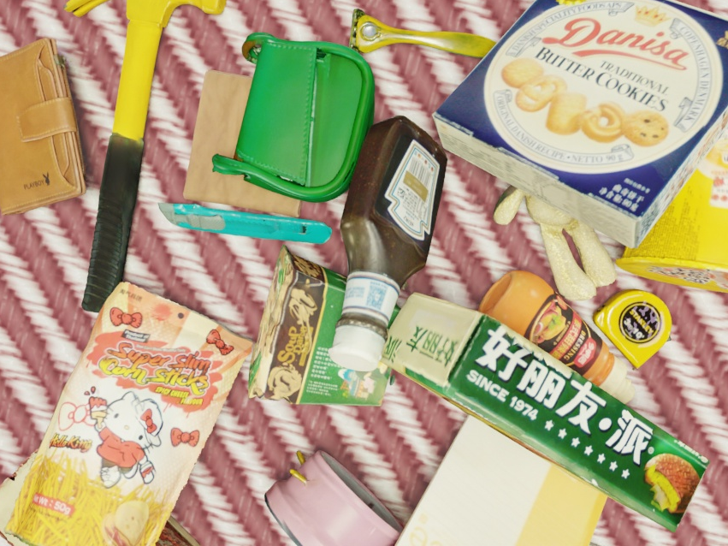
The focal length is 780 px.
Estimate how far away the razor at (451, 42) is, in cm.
66.6
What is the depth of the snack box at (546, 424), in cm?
58.9
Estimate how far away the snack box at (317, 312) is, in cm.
64.4
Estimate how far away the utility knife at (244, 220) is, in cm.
67.8
